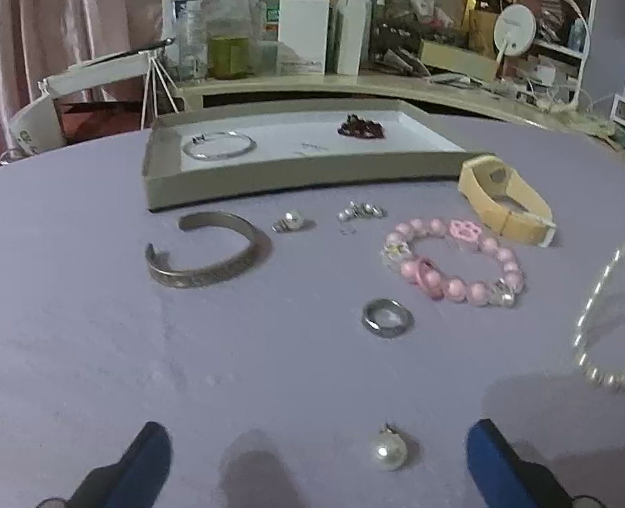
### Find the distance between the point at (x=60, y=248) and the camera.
The camera is 23.6 centimeters from the point at (x=60, y=248).

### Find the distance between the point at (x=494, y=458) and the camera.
The camera is 8.4 centimeters from the point at (x=494, y=458).

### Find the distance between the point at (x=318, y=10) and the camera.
The camera is 76.8 centimeters from the point at (x=318, y=10).

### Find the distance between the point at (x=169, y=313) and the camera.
The camera is 18.6 centimeters from the point at (x=169, y=313).

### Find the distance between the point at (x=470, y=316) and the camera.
The camera is 19.0 centimeters from the point at (x=470, y=316).

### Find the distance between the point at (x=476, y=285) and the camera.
The camera is 19.7 centimeters from the point at (x=476, y=285).

